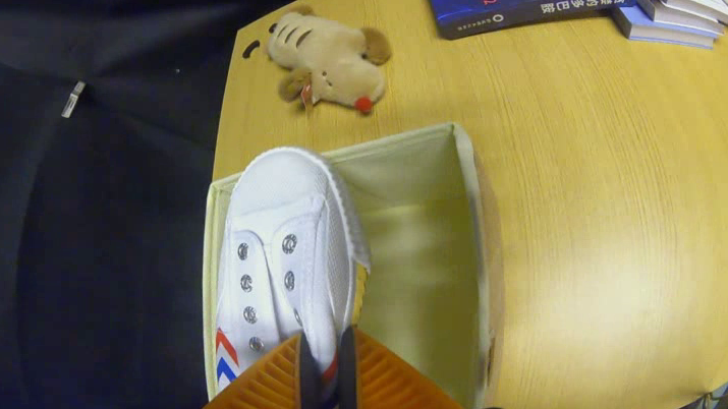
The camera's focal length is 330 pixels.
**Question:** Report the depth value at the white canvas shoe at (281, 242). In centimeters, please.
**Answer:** 15.0 centimeters

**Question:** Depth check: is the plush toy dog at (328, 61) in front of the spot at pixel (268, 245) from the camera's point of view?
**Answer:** no

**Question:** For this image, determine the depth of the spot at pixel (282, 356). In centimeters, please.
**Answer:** 11.5 centimeters

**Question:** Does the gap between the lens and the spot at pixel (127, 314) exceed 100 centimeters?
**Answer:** no

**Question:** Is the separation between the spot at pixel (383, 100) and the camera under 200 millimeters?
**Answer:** no

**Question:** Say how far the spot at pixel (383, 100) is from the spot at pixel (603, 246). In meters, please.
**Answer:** 0.307 meters

